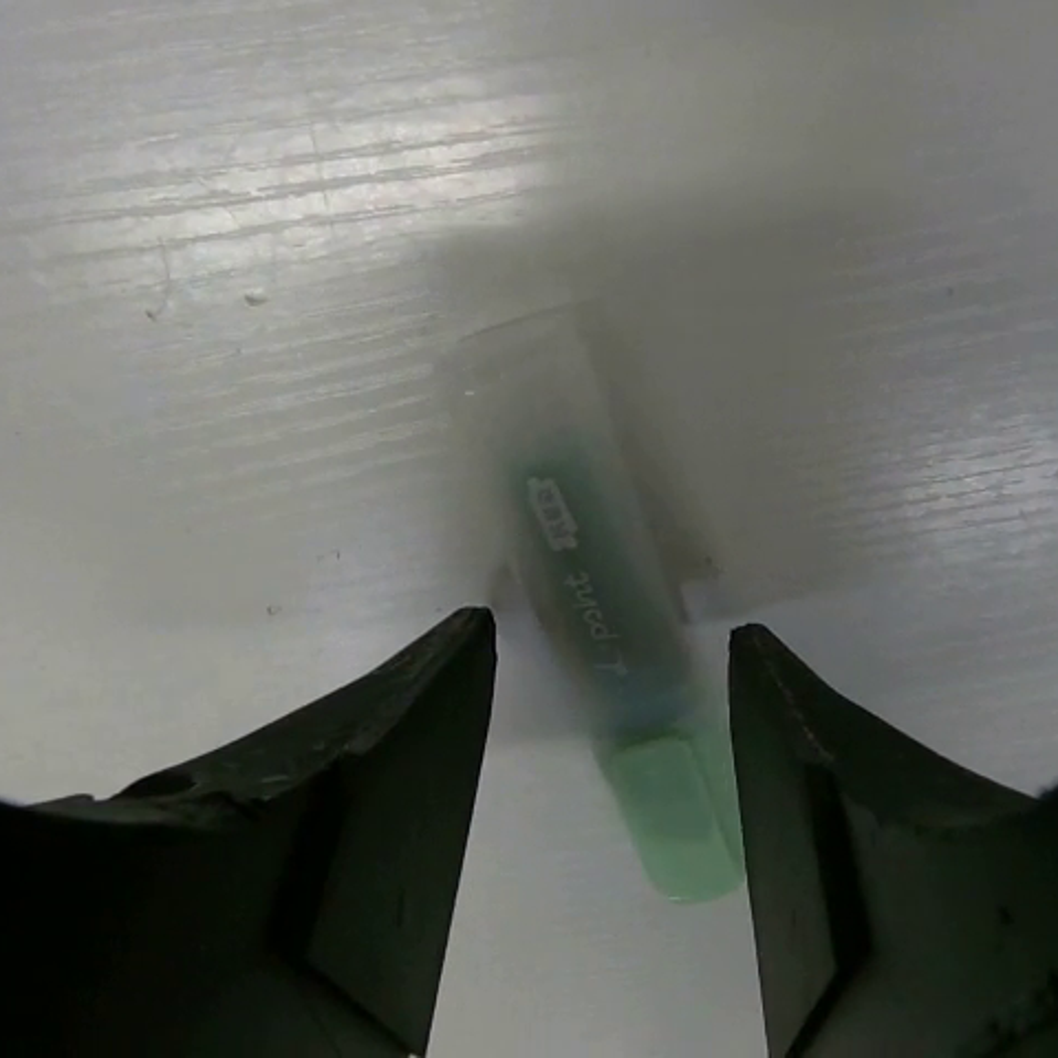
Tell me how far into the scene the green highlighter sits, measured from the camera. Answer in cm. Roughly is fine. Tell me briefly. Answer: 14 cm, roughly.
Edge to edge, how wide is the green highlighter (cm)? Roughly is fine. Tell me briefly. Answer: 2 cm, roughly.
